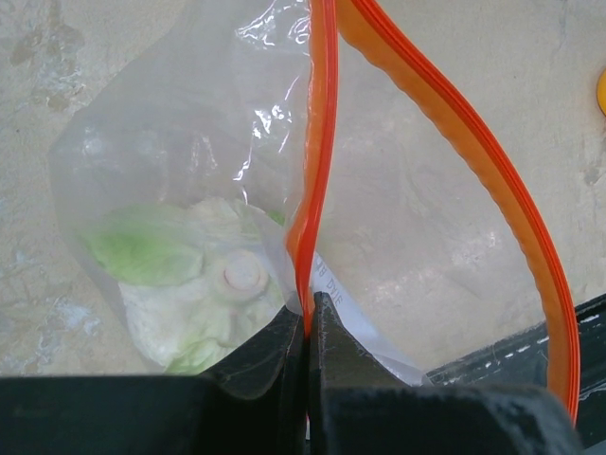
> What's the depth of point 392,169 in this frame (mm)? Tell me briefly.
It's roughly 318 mm from the lens.
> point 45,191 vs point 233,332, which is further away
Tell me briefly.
Point 45,191 is the farther one.
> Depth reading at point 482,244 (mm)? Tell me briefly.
Approximately 329 mm.
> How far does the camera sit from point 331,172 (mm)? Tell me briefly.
Approximately 317 mm.
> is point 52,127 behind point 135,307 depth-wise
yes
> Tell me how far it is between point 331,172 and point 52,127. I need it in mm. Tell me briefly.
~199 mm
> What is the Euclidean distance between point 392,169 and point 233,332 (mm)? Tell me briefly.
My estimate is 171 mm.
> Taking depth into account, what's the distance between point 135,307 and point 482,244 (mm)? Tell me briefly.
About 263 mm, straight-line.
